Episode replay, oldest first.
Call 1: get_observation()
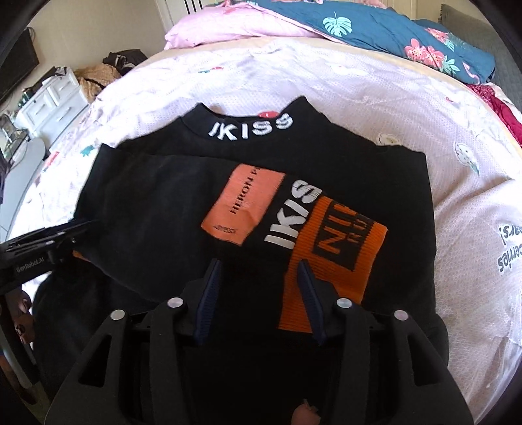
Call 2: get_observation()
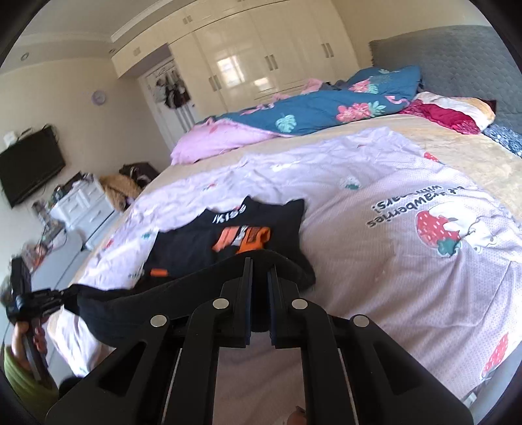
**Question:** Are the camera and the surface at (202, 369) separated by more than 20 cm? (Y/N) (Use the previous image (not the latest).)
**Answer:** N

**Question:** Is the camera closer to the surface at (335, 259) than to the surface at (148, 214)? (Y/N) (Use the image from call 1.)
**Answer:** Y

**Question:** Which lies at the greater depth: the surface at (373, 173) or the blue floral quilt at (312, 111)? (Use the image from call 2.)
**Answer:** Farther: the blue floral quilt at (312, 111)

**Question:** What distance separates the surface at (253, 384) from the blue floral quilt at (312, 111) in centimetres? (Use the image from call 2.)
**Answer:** Roughly 108.1 cm in a straight line.

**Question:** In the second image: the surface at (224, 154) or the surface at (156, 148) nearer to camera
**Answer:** The surface at (224, 154), I think.

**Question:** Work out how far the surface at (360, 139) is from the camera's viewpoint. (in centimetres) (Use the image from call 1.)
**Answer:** It's about 17.3 cm away.

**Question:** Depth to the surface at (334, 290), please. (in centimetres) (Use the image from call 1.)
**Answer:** Approximately 8.7 cm.

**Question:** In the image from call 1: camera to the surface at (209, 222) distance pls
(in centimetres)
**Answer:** Roughly 14.5 cm from the viewpoint.

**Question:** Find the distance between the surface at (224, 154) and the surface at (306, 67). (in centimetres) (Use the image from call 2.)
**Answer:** Looks like 200.4 cm.

